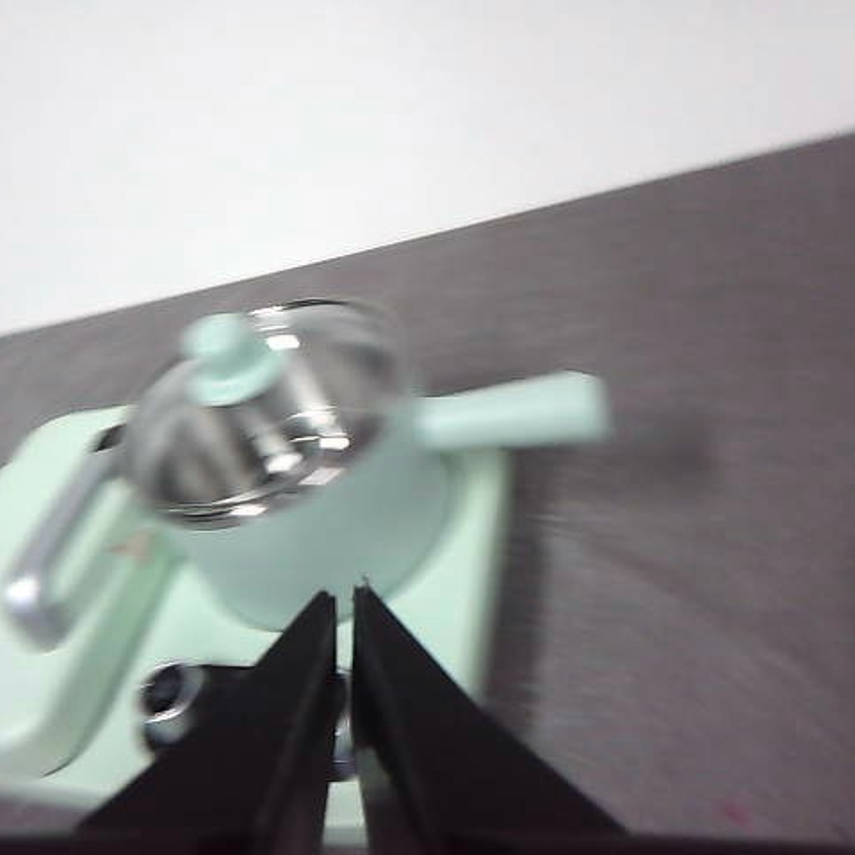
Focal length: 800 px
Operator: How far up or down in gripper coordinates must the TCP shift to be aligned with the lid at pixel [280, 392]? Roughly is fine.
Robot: 6 centimeters down.
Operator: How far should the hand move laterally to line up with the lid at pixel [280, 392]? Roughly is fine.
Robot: 3 centimeters to the left.
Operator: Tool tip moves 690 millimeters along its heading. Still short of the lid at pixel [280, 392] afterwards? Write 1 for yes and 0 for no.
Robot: 0
